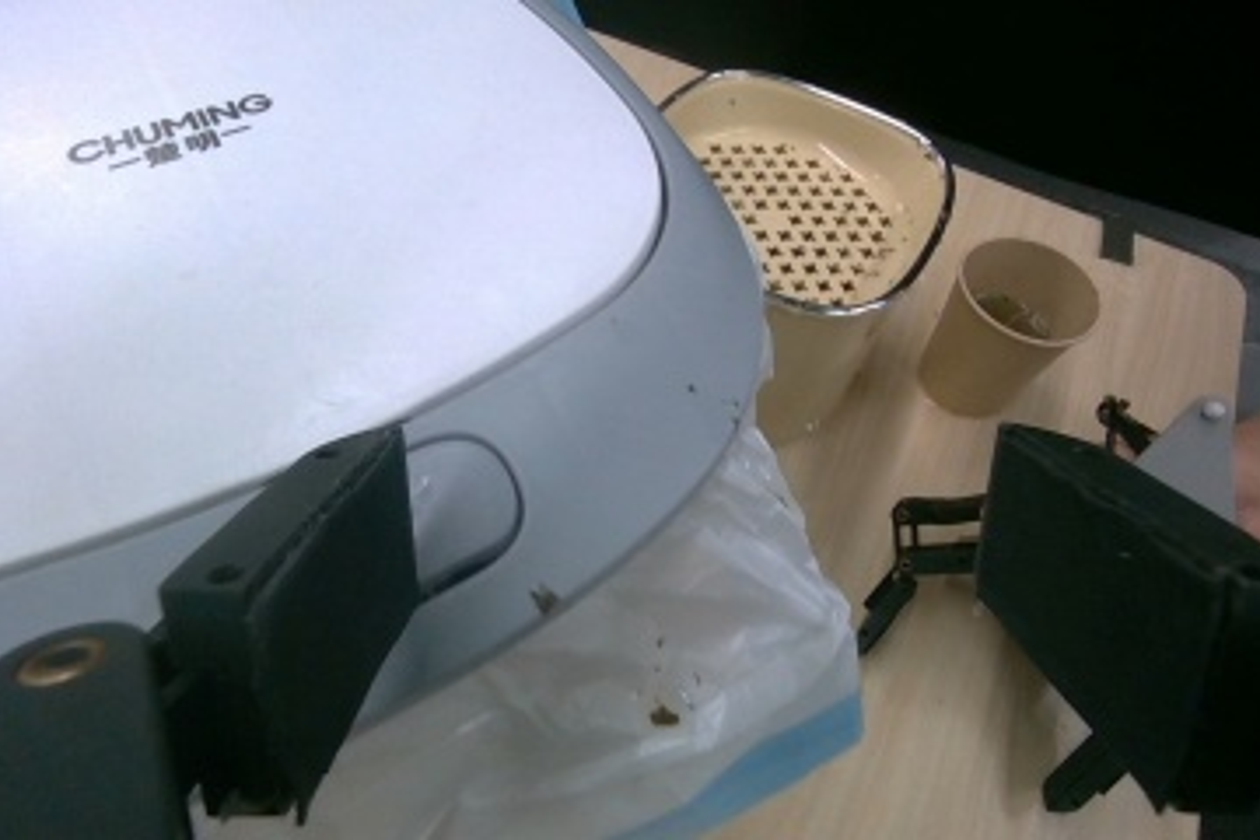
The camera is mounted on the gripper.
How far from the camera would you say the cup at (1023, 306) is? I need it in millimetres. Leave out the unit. 420
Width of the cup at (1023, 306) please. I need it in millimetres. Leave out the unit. 63
